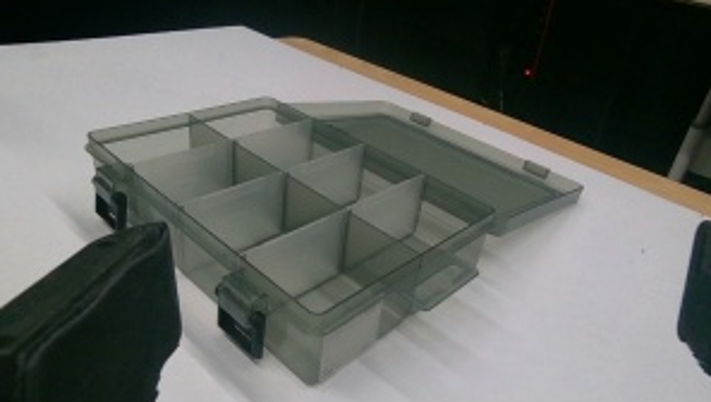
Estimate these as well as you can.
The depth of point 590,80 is 179.5 cm.
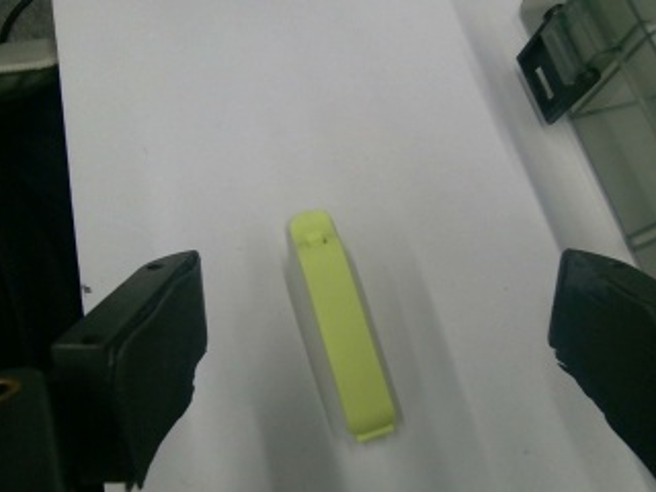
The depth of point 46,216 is 21.4 cm.
